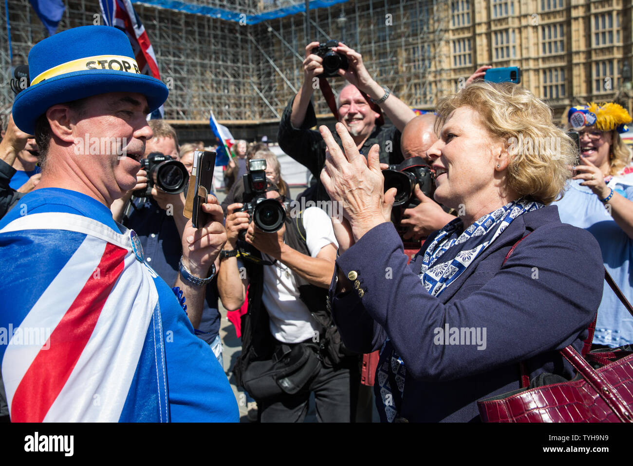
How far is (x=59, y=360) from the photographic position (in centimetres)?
91

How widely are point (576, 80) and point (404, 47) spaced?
10.8m

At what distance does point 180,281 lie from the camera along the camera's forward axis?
1.73 m

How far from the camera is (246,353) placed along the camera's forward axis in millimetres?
2494

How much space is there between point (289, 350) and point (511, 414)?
152 centimetres

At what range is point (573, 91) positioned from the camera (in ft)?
87.5

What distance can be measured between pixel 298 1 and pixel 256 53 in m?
4.92

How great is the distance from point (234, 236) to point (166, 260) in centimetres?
45

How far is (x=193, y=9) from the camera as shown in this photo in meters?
30.1

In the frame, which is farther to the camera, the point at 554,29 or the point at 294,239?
the point at 554,29

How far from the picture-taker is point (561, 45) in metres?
27.3

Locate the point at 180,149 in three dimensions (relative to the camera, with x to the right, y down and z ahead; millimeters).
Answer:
(-1239, -760, 4137)

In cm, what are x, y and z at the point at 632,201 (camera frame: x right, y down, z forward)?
(172, -17, 247)

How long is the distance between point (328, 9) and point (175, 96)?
12426 mm

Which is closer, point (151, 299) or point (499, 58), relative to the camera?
point (151, 299)

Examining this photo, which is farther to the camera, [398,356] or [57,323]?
[398,356]

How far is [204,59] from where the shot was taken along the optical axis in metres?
32.8

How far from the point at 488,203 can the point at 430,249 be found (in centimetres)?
25

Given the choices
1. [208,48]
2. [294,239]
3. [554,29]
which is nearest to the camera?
[294,239]

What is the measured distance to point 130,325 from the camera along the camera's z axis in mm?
1058

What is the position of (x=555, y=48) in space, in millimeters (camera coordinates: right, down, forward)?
(14512, -11205, 27547)

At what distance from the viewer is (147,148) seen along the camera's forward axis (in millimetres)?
2795

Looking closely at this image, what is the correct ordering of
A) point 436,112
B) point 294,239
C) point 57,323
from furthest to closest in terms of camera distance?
point 294,239, point 436,112, point 57,323
